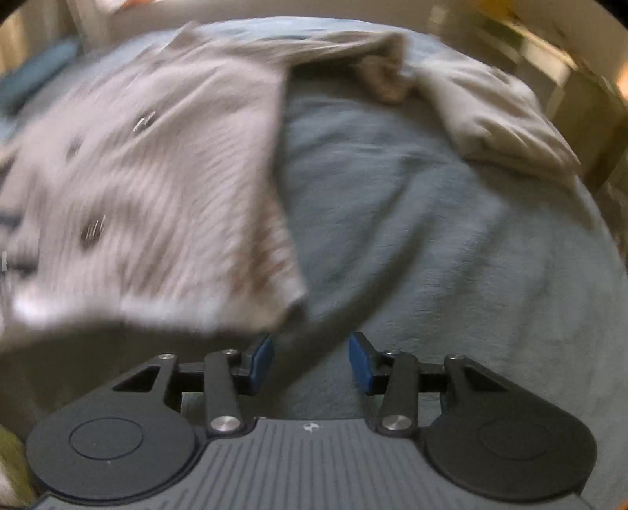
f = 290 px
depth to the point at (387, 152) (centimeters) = 26
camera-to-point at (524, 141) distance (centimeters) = 23
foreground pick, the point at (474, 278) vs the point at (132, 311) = point at (132, 311)
